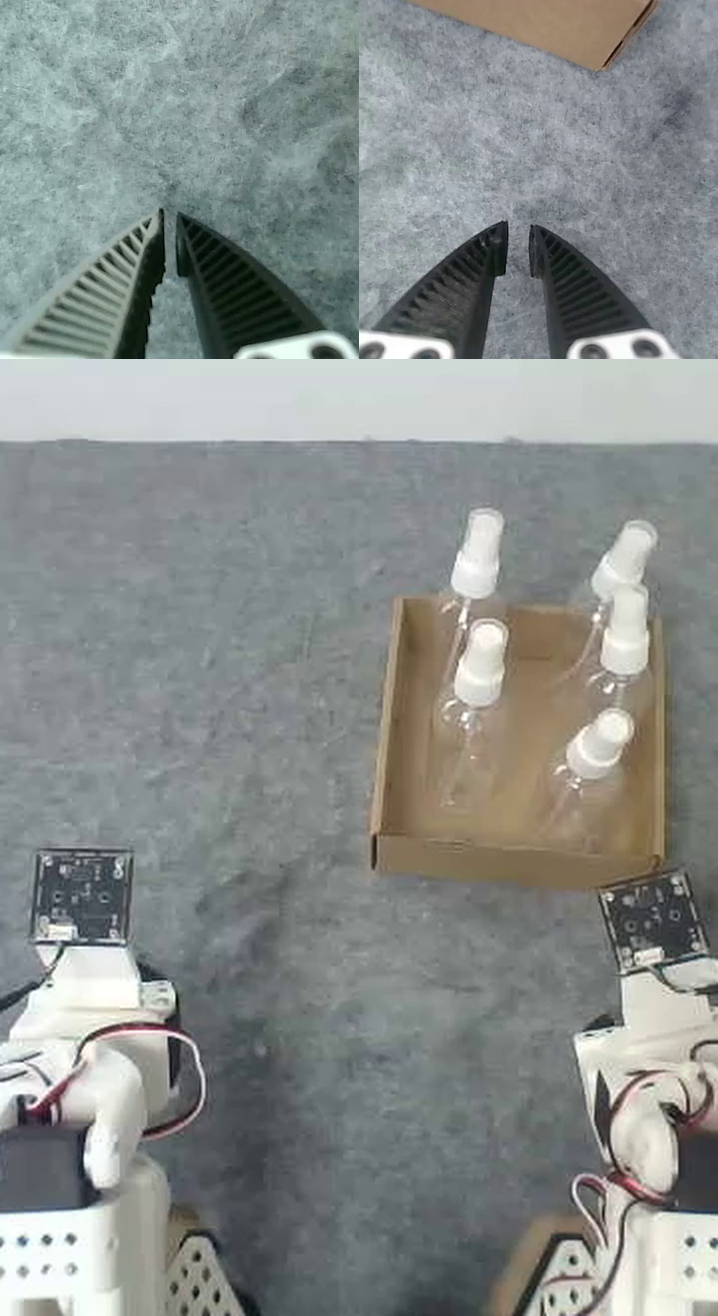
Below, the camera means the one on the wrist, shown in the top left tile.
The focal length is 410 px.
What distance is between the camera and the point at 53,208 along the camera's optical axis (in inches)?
5.81

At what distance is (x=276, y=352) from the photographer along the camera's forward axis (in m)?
0.072

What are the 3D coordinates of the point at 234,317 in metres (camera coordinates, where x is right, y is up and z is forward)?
(0.012, -0.030, 0.088)

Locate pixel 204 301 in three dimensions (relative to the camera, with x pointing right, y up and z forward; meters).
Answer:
(0.006, -0.028, 0.094)

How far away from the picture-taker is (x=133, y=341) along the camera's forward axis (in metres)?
0.090

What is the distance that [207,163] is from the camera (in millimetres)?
145

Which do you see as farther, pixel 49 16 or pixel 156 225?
pixel 49 16

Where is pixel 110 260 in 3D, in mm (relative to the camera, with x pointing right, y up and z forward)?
(-18, -22, 112)

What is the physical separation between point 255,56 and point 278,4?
2.4 cm

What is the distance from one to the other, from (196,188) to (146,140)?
0.025 meters

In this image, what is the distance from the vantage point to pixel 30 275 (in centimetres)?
14.4

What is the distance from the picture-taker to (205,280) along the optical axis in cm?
10.2

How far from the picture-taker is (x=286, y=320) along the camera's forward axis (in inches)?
3.34

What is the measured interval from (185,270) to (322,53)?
3.79 inches

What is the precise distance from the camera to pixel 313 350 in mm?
73

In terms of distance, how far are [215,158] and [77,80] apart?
0.060m

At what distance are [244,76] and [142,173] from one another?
0.052 metres

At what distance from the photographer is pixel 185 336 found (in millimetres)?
135
